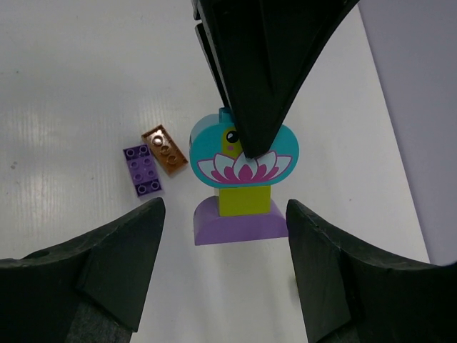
Q1. Is the purple brick @ (138, 156) positioned right of where the gripper is? (Y/N)
A1. N

Q2. Which direction should the gripper move sideways to line up with the orange lego @ (166, 150)?
A2. left

Q3. If someone dragged the printed flower to the orange lego @ (166, 150), would that drag bring the object closer to the camera or farther from it?
A3. farther

Q4. Which side of the printed flower is the purple brick @ (138, 156) on in the image, left or right?
A4. left

Q5. depth check: moving the printed flower to the purple brick @ (138, 156), does it go closer to the camera or farther from it?
A5. farther

